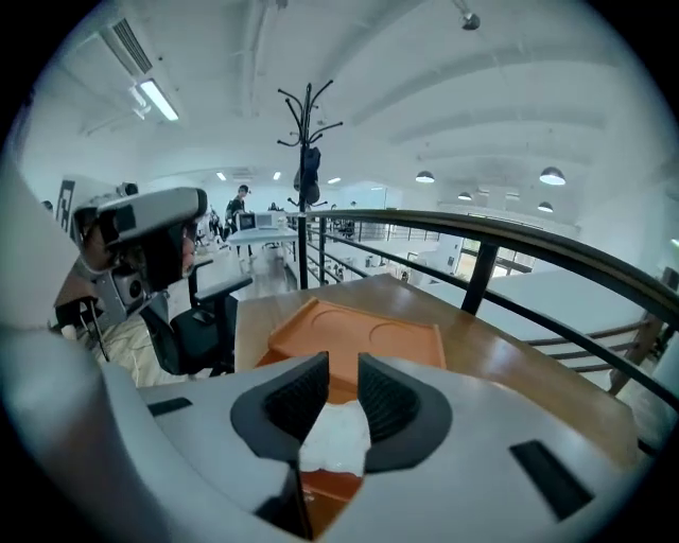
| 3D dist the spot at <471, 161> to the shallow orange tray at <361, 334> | 7.441 metres |
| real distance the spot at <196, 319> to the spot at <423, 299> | 0.985 metres |
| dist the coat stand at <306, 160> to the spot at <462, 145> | 6.085 metres |
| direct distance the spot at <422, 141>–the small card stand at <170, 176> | Small card stand not found |
